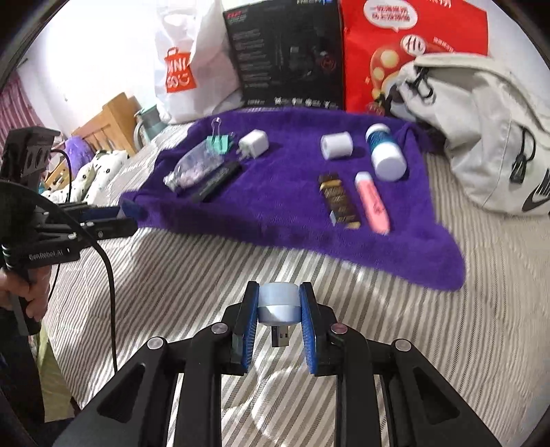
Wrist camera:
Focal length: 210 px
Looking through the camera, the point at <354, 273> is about 16.6 centimeters away.
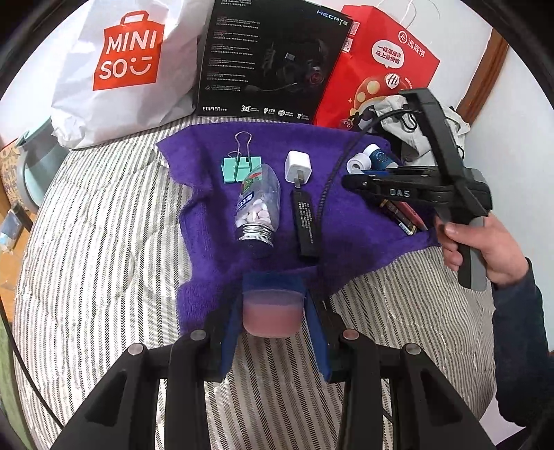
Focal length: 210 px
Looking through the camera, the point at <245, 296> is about 11.3 centimeters away.
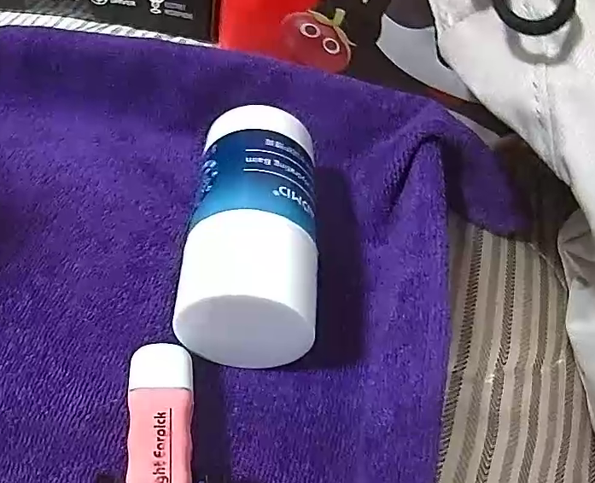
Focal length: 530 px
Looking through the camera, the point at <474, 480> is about 14.0 centimeters away.
